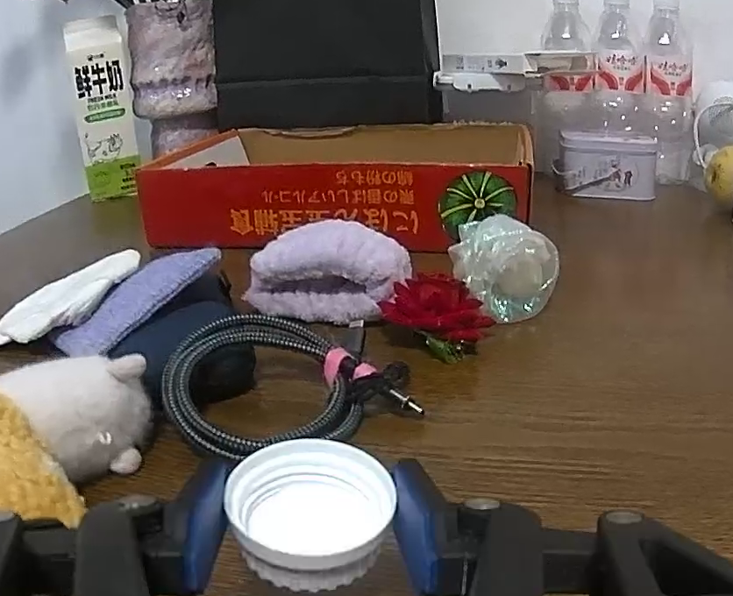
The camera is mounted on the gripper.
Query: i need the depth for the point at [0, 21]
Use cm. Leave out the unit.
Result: 88.4
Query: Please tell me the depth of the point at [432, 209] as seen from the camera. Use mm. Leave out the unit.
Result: 489
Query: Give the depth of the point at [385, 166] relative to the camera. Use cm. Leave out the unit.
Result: 48.3
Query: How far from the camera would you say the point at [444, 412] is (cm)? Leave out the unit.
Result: 30.0
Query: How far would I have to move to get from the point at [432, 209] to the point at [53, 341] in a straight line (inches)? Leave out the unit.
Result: 11.3
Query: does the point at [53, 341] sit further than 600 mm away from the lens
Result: No.
